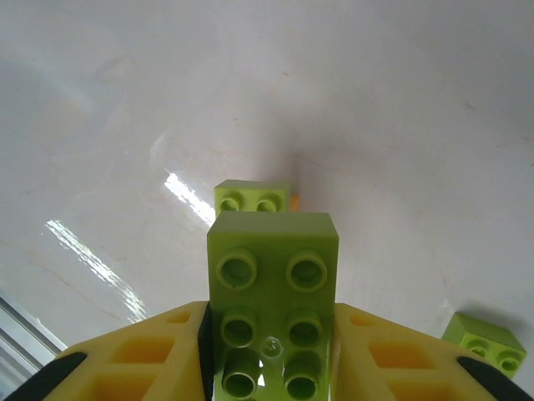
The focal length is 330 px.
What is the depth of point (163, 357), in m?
0.07
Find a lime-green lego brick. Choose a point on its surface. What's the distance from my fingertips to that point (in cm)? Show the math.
Where the fingertips would meet: pixel (270, 317), depth ≈ 9.4 cm
Lime-green lego brick: pixel (273, 261), depth ≈ 8.1 cm
Forward = object depth - fingertip depth = 8.1 - 9.4 = -1.3 cm
Right of the fingertips ≈ 0.1 cm
Down from the fingertips ≈ -1.9 cm
Straight-line distance = √(forward² + right² + down²) = √((-1.3)² + 0.1² + (-1.9)²) = 2.3 cm
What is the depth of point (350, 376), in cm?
6.2
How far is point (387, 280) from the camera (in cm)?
19.7
